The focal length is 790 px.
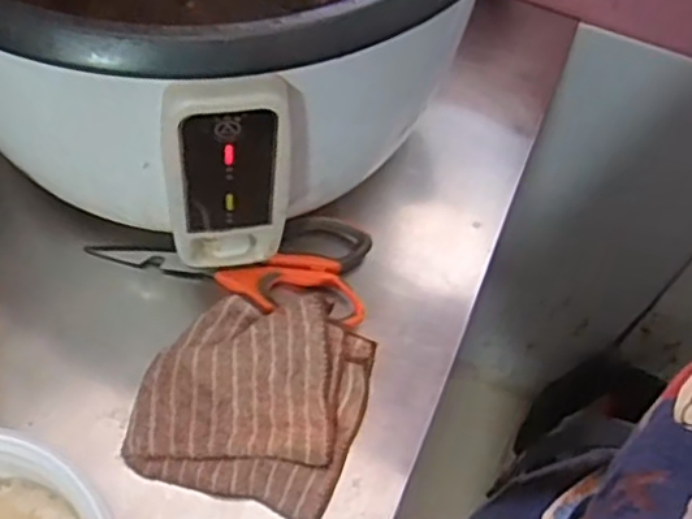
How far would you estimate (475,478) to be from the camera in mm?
1407

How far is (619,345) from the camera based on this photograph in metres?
1.22

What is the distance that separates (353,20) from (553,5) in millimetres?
459

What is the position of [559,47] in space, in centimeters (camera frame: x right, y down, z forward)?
(20.2, -20.5, 80.1)

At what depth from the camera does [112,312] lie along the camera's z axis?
84.5 cm

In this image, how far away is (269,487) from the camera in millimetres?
514

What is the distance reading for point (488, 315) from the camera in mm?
1282

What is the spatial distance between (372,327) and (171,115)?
0.24 meters

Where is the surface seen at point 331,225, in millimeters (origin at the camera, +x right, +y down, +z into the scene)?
(-15, -26, 624)

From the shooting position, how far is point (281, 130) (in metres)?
0.44

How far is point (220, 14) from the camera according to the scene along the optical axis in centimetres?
55.3

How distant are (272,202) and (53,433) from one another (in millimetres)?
218

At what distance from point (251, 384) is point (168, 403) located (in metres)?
0.06

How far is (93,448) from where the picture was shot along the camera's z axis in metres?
0.52

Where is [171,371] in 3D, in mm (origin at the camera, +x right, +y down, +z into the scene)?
(-123, 78, 533)

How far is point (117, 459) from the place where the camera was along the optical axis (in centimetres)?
51.8
